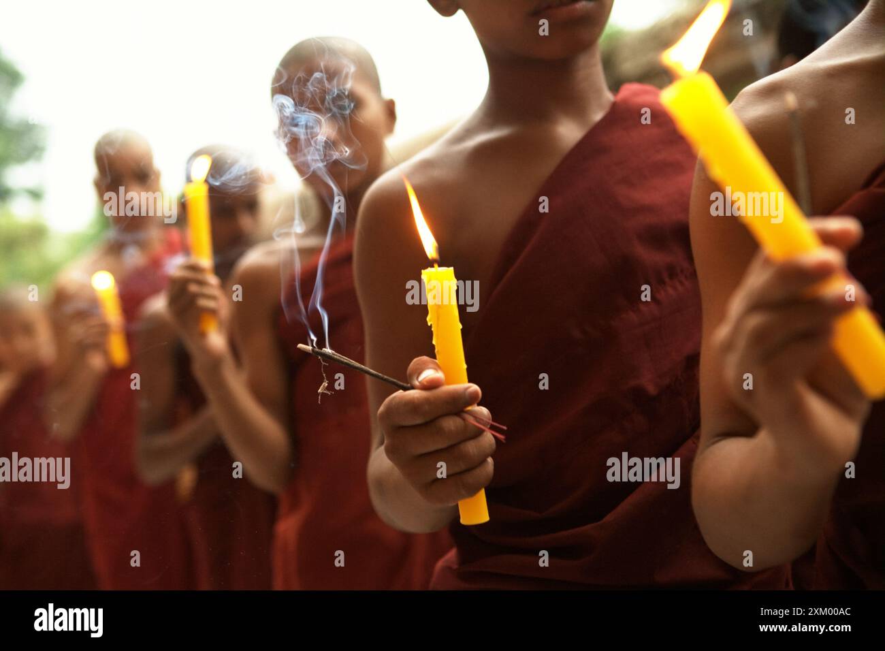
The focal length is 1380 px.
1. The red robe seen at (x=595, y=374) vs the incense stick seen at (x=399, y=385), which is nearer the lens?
incense stick
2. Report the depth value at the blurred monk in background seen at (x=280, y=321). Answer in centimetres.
136.3
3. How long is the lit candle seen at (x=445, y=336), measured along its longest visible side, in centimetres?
24.6
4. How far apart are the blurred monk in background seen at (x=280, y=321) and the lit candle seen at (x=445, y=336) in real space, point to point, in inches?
16.7
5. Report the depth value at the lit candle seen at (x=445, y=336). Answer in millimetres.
971
